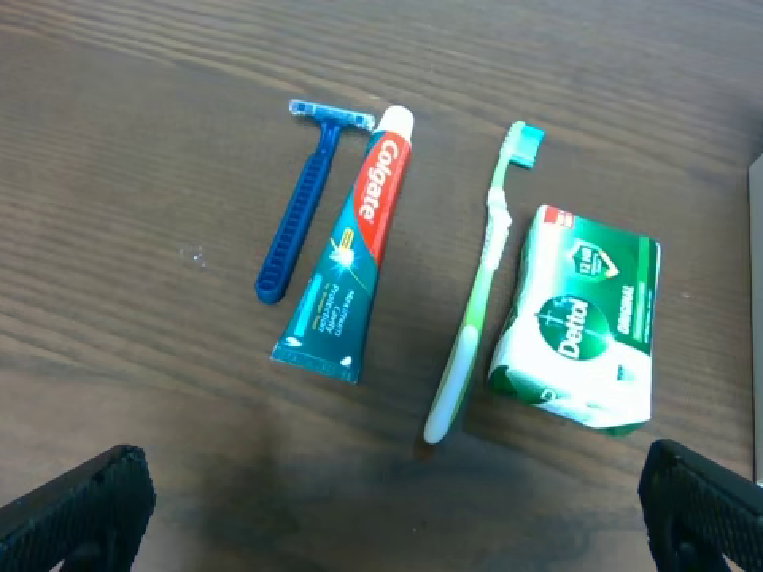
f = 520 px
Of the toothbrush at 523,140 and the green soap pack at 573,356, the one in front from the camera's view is the green soap pack.
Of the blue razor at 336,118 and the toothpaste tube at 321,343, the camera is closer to the toothpaste tube.
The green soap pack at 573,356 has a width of 52 mm.
